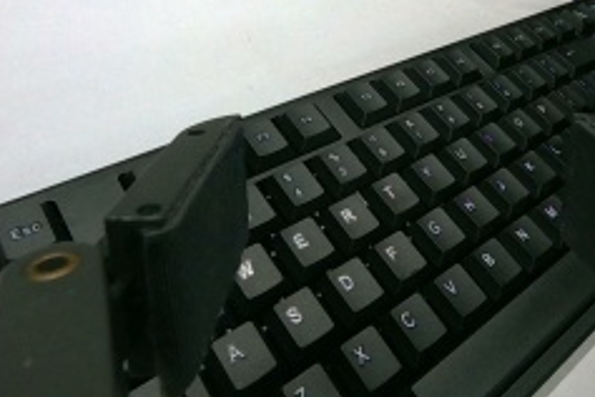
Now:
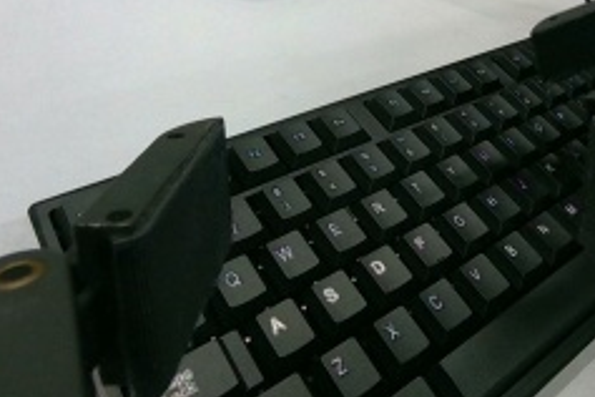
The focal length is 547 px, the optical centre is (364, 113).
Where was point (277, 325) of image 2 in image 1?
[234, 352]
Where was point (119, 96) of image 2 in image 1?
[66, 89]
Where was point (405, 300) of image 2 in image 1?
[376, 317]
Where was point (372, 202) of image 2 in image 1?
[342, 209]
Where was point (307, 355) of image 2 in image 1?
[268, 386]
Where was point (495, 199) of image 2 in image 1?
[473, 203]
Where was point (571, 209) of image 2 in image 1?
[551, 212]
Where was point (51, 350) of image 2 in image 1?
on the gripper
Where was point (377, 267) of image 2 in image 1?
[346, 283]
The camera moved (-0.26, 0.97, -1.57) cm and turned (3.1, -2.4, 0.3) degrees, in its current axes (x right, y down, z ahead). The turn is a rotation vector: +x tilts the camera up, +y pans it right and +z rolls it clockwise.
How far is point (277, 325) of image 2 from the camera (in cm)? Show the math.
Same point in image 1: (234, 352)
Lens distortion: small
Without the rotation = (234, 352) rotated by (-3.1, 2.4, -0.3) degrees = (256, 386)
Disparity in y = 386 - 325 = 61 px
Pixels from centre = 386 - 113 = 273 px
Depth = (focal length * move down - pixels from centre * move ahead) / disparity = (547 * 0.97 - 273 * (-1.57)) / 61 = (530.59 - (-428.61)) / 61 = 959.2 / 61 = 15.7 cm
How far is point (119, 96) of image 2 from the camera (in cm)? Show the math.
Same point in image 1: (66, 89)
Lens distortion: small
Without the rotation = (66, 89) rotated by (-3.1, 2.4, -0.3) degrees = (95, 120)
Disparity in x = 95 - 119 = -24 px
Pixels from centre = 95 - 364 = -269 px
Depth = (focal length * move right - pixels from centre * move ahead) / disparity = (547 * (-0.26) - (-269) * (-1.57)) / (-24) = (-142.22 - 422.33) / (-24) = -564.55 / (-24) = 23.5 cm
